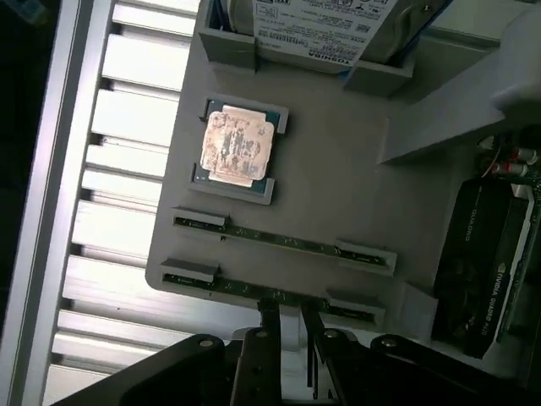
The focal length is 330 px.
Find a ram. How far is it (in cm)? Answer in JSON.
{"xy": [241, 288], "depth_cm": 21.8}
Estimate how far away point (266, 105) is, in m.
0.215
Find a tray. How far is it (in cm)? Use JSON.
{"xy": [338, 169], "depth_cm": 22.7}
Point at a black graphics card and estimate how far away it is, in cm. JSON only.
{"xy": [483, 262], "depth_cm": 16.7}
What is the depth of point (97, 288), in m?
0.234
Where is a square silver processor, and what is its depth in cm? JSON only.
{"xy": [237, 148], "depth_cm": 21.3}
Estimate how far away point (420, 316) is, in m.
0.204
